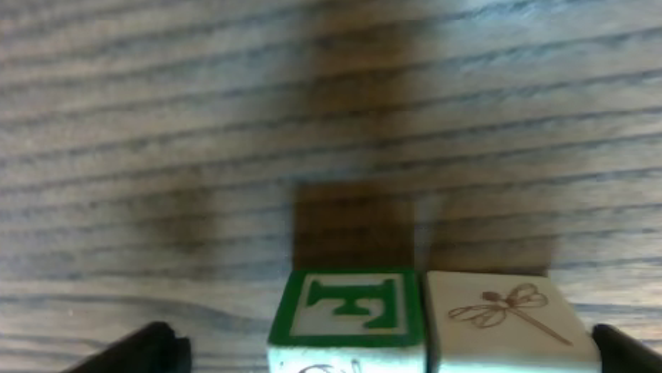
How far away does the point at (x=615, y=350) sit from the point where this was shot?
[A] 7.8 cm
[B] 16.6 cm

[A]

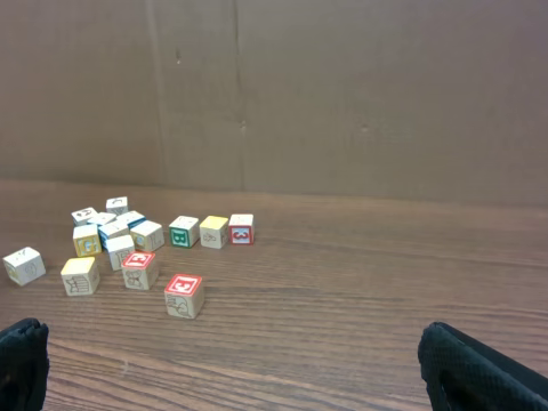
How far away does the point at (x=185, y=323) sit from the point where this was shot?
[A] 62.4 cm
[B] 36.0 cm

[B]

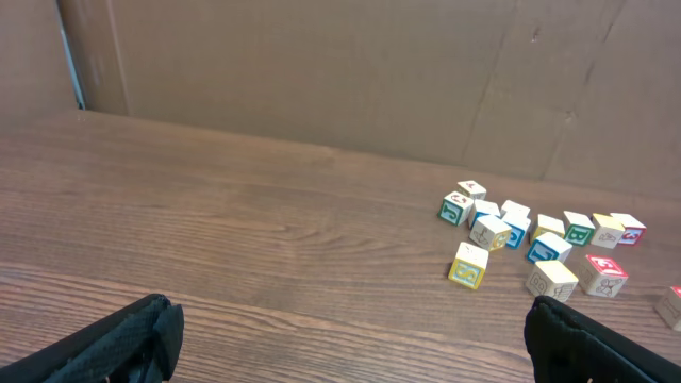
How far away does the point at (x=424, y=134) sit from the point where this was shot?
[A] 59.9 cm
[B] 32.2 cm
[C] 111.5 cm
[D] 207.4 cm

[A]

